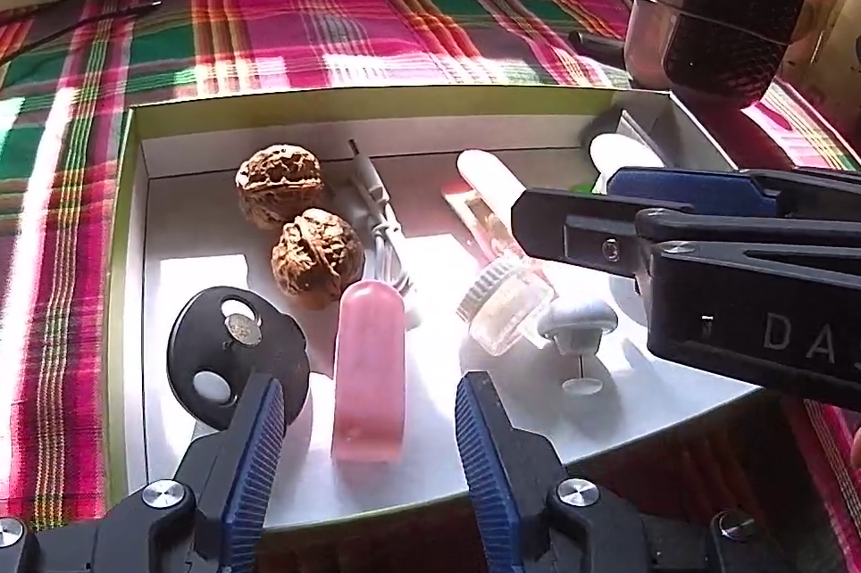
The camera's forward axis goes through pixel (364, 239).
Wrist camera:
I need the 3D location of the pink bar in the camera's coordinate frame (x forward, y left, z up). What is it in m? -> (0.138, -0.001, -0.026)
